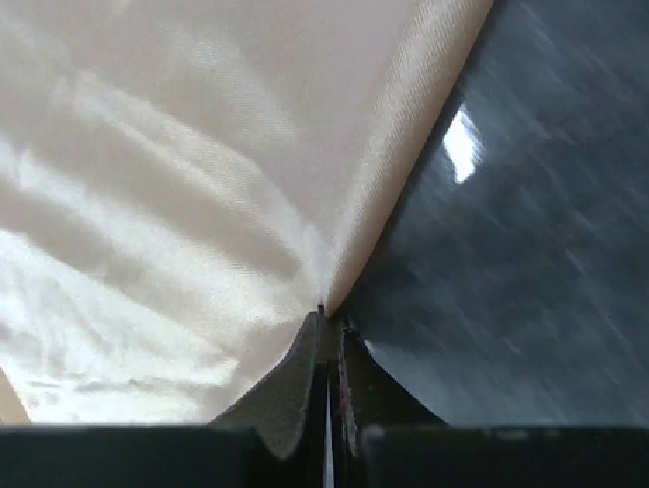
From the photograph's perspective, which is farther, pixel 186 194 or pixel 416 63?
pixel 186 194

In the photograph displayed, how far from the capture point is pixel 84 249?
19.8cm

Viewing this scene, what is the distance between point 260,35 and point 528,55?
0.06 meters

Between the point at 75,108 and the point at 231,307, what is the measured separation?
7.9cm

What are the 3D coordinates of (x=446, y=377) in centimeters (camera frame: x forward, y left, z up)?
(13.9, -3.1, -3.4)

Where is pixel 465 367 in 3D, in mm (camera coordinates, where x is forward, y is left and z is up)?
(135, -35, -31)

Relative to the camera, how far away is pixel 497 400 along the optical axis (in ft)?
0.44

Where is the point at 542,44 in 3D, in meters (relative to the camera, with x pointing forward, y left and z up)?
(0.099, -0.040, 0.036)

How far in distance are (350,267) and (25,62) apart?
0.418 ft

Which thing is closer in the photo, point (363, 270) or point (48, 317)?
point (363, 270)

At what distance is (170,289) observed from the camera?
0.588 feet

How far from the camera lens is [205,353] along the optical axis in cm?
18.2

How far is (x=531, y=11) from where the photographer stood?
0.322 ft

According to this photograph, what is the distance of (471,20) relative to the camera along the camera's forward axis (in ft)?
0.34

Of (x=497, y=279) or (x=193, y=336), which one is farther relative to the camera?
(x=193, y=336)

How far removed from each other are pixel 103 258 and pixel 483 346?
0.438ft

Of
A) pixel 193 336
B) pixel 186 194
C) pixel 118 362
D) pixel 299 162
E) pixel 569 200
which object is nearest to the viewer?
pixel 569 200

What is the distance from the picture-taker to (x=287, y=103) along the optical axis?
0.13 meters

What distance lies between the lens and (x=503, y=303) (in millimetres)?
123

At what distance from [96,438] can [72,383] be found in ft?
0.77

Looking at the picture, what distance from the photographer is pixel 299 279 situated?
0.492ft

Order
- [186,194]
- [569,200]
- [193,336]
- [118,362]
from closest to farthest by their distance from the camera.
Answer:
[569,200] < [186,194] < [193,336] < [118,362]

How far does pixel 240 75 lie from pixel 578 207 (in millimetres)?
84
